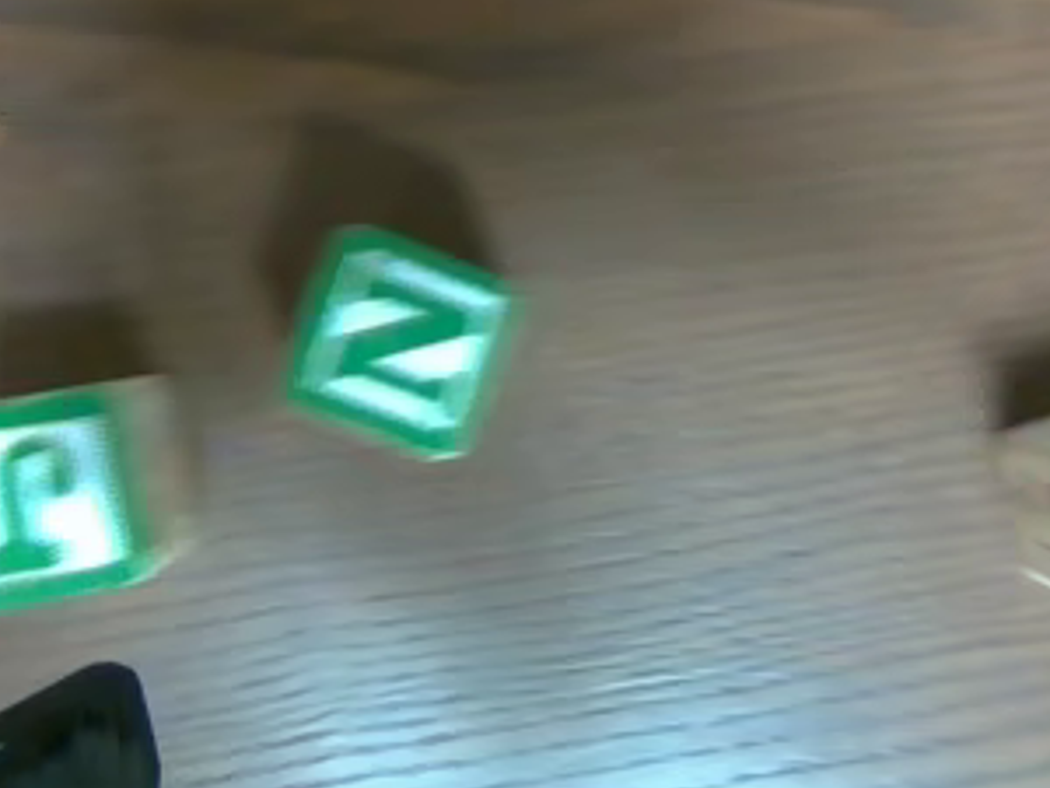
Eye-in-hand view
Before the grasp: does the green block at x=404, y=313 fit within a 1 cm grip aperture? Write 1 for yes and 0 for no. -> 0
